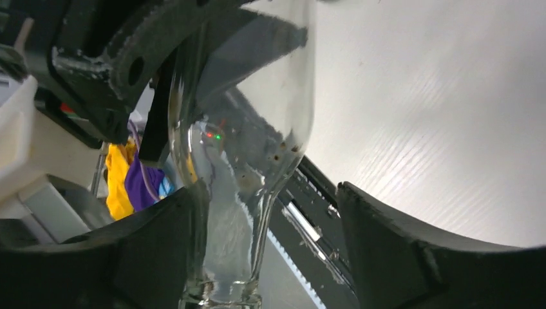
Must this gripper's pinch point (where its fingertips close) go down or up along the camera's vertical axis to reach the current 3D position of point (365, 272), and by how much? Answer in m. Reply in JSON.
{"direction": "down", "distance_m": 0.028}

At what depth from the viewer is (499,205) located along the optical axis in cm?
24.5

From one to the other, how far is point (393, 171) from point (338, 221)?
9.8 cm

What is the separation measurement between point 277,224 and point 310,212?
0.232ft

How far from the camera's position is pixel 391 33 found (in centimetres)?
31.5

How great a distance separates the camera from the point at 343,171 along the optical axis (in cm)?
36.1

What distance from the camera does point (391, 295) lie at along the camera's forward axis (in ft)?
0.271

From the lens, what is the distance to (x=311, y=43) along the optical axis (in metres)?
0.397

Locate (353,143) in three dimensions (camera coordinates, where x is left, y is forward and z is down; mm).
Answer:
(-103, 350, -15)

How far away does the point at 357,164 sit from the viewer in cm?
34.7

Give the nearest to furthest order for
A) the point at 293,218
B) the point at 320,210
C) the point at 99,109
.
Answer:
the point at 99,109 → the point at 320,210 → the point at 293,218

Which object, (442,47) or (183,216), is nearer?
(183,216)

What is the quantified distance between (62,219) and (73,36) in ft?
0.190

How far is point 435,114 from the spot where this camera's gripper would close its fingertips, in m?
0.223

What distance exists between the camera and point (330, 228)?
0.372 m

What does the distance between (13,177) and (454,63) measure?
33.2 centimetres

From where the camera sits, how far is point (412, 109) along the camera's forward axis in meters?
0.299

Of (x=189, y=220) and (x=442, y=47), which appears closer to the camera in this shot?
(x=189, y=220)

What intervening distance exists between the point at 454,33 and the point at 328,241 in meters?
0.277

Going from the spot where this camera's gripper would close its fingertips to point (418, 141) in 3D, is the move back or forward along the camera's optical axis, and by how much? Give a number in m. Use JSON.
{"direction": "forward", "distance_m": 0.145}

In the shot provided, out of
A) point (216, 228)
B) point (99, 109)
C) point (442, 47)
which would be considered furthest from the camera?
point (442, 47)

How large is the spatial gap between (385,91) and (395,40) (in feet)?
0.186

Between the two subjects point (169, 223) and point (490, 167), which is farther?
point (490, 167)

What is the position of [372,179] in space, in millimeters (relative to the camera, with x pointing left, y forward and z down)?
(-120, 332, 28)

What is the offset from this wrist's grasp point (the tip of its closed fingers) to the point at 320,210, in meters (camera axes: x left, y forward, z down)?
(-0.069, 0.235, 0.060)

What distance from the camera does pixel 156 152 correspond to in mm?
137

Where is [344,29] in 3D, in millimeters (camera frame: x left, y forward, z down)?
(-94, 360, -163)
